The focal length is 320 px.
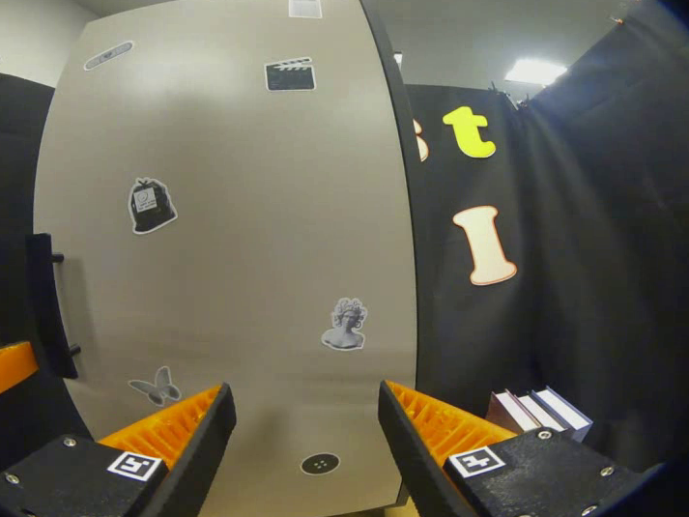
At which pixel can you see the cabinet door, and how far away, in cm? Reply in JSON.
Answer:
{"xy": [225, 251], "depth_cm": 25.4}

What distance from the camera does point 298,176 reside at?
0.263 meters

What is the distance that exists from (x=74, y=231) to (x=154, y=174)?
113 mm

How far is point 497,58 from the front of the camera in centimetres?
122.4

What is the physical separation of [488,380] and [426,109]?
118.5 centimetres

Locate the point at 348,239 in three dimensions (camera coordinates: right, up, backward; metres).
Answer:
(0.004, 0.019, -0.272)

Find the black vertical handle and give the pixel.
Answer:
[49, 304]

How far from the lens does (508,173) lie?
40.43 inches

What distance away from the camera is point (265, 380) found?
0.867 ft

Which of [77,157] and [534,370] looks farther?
[534,370]

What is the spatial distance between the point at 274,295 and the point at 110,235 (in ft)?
0.572

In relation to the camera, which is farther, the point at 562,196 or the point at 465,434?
the point at 562,196

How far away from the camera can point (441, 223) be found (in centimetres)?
98.6

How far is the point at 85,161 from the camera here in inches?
8.67

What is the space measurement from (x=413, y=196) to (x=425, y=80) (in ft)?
4.267

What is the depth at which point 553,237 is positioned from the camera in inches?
33.99

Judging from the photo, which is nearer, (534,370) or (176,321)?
(176,321)

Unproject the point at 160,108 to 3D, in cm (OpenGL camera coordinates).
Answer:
(-18.0, 17.2, -23.5)

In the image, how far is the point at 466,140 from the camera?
1.085 metres
